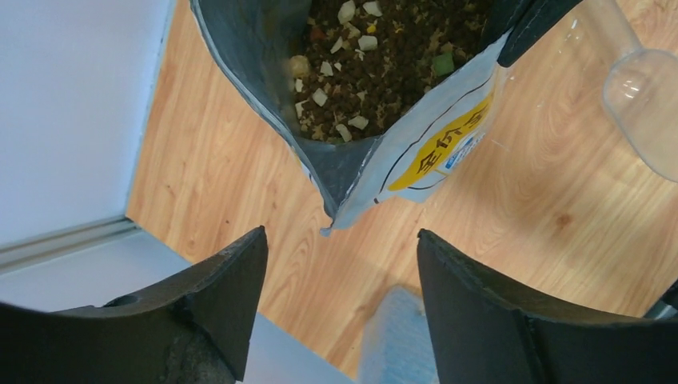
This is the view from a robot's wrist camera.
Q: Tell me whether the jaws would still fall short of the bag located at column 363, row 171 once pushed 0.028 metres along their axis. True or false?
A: false
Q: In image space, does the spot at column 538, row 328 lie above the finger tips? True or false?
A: false
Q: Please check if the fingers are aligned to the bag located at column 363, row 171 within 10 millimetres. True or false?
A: false
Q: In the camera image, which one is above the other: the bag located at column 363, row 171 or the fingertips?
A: the bag located at column 363, row 171
